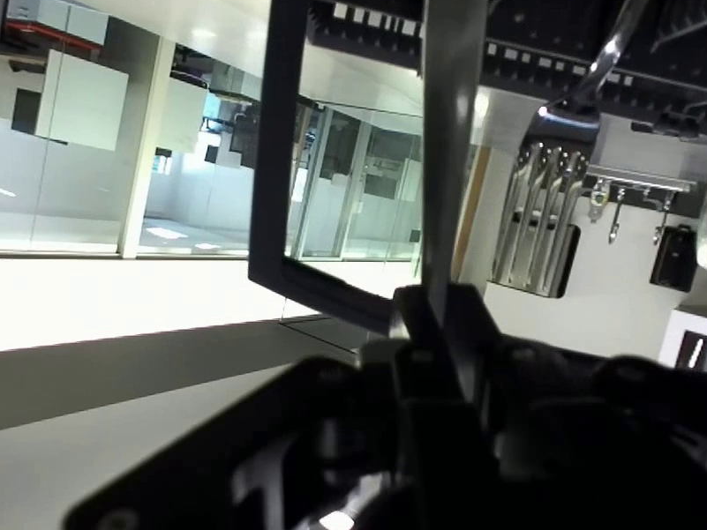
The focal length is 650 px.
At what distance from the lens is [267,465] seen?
99 mm

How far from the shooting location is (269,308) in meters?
4.895

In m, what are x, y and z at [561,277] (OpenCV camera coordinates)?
(1.027, 0.061, 3.285)

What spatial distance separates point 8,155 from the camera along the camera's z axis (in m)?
4.303

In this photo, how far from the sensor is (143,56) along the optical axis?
16.549 ft

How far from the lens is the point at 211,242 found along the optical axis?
19.793ft

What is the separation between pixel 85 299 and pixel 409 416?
4293 millimetres

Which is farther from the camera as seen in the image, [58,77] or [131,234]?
[131,234]

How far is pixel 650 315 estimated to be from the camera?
304.3cm

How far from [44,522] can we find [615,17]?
2.805 metres

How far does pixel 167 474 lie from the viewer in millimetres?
92

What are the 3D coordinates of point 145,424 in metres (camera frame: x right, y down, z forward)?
(-0.914, 0.699, 2.791)

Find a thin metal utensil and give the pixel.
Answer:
(455, 113)

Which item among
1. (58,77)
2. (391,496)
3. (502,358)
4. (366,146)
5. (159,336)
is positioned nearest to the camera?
(391,496)

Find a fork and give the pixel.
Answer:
(569, 123)

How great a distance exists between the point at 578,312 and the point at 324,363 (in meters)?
3.321

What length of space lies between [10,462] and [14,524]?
0.271 meters

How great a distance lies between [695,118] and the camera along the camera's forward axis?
0.275m

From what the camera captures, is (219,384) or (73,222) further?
(73,222)
